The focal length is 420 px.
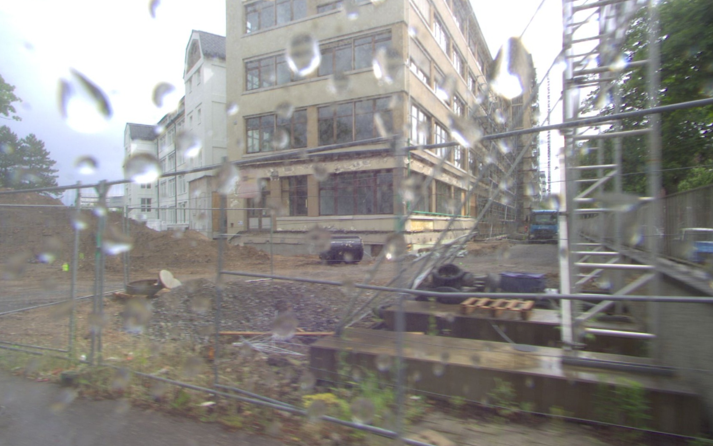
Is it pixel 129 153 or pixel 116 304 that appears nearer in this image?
pixel 116 304

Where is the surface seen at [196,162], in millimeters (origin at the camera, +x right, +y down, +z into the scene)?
(-16329, -5939, 42359)

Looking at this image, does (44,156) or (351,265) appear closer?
(351,265)

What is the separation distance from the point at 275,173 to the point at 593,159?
61.7 ft

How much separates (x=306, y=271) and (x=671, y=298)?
40.7 ft

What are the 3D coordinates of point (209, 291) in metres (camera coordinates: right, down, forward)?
(-2.64, 1.18, 7.46)

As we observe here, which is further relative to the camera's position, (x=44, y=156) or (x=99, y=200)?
(x=44, y=156)

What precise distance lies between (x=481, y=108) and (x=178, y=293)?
246 inches

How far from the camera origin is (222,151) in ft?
133

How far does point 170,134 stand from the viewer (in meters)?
68.9

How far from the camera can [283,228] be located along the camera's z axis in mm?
27447

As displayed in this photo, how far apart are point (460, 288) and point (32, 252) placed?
19511 mm

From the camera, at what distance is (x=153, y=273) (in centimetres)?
1474

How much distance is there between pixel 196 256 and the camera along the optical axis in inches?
666

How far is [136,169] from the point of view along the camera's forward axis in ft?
250

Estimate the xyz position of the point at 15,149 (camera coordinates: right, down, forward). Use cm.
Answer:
(-5683, -1174, 6866)

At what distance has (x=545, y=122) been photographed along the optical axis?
283 inches

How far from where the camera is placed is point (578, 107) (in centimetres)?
341

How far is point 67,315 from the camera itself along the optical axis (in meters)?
7.41

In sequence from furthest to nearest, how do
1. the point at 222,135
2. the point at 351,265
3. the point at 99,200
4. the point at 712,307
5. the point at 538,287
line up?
the point at 222,135, the point at 351,265, the point at 538,287, the point at 99,200, the point at 712,307

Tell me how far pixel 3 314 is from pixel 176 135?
203 feet

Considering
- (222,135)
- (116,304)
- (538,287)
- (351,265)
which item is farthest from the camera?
(222,135)

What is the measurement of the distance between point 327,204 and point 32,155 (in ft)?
216
